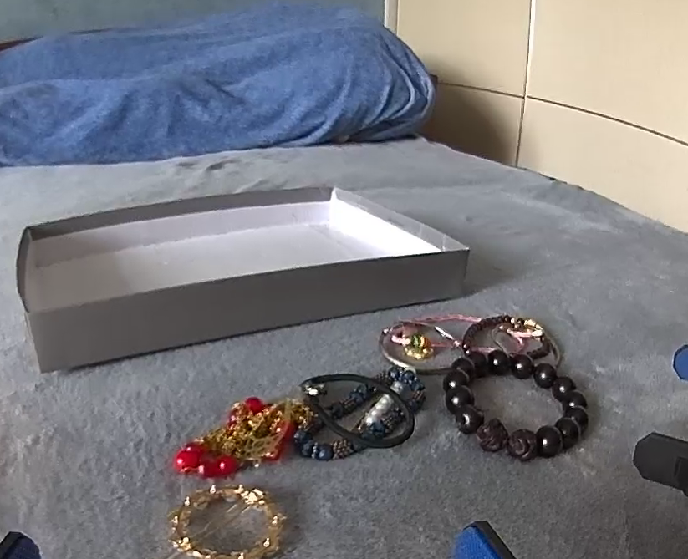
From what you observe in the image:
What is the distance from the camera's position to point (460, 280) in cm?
36.9

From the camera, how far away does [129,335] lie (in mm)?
249

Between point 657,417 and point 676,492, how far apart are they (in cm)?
6.5

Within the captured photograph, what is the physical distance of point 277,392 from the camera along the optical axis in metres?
0.243

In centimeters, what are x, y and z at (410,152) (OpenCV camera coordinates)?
(15.3, -28.4, 112.0)

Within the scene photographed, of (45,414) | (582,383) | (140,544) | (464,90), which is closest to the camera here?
(140,544)

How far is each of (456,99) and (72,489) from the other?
6.659ft

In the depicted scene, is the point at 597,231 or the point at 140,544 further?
the point at 597,231

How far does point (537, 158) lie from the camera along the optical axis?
5.438 feet

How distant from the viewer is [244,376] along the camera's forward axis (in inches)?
9.92

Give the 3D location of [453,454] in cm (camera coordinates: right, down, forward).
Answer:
(4.9, 7.3, 21.0)

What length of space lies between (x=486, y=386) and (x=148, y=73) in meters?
1.112

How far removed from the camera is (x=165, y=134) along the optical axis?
3.384ft

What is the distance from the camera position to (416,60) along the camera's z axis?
1.278 meters

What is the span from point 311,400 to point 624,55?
5.074 feet

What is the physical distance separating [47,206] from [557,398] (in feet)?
1.931

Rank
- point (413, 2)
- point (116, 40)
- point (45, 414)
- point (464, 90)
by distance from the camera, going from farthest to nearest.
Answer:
1. point (413, 2)
2. point (464, 90)
3. point (116, 40)
4. point (45, 414)

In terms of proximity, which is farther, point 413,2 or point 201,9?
point 413,2

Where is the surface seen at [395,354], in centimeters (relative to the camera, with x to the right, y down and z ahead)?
(2.9, 4.1, 28.8)

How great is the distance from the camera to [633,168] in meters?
1.330

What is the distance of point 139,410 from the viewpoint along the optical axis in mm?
216

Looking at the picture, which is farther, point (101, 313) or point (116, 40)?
point (116, 40)

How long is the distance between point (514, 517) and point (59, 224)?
1.266 feet
